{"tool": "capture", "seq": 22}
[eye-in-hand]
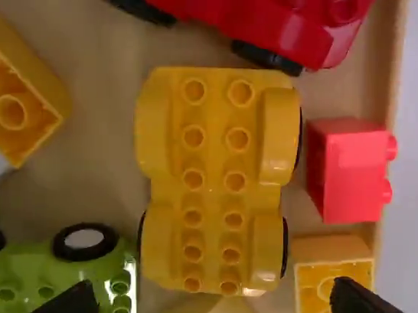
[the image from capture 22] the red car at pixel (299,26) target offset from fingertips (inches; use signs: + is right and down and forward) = (+1.0, -3.0, +1.2)
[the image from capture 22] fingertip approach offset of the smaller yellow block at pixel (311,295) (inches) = 1.1
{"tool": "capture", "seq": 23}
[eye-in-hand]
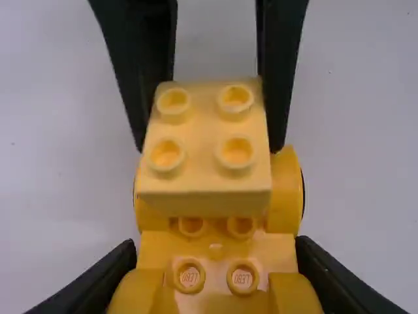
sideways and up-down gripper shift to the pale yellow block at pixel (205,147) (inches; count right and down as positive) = (-0.1, -1.8)
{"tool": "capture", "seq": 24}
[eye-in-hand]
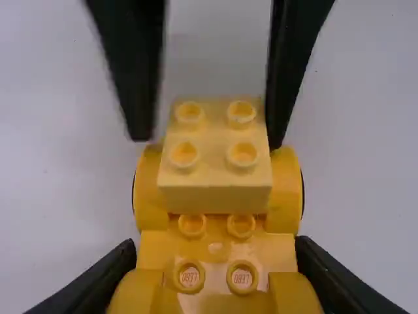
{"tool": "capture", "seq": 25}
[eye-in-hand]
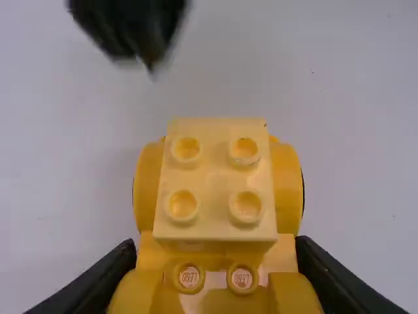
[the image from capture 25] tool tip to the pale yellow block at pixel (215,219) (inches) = 1.2
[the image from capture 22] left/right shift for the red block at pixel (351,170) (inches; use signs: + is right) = +1.8
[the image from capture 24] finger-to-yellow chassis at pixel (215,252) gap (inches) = 0.5
